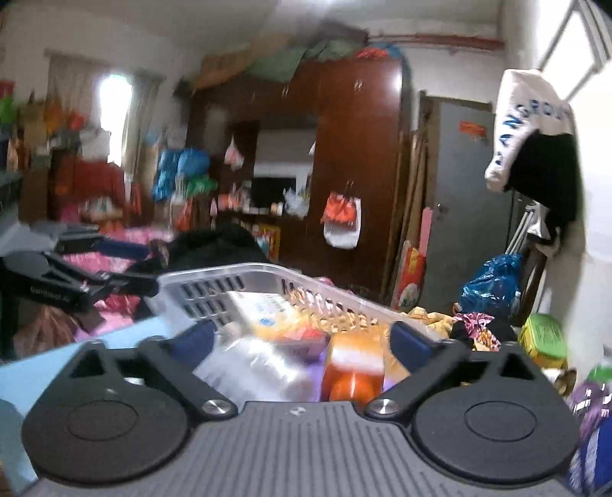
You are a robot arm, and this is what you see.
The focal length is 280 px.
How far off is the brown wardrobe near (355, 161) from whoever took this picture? Roughly 2.34 m from the viewpoint.
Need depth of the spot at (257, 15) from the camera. I'd say 2.43 m.
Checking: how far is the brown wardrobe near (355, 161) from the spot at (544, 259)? Close to 1.71 m.
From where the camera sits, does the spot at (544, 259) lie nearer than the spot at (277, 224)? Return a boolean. True
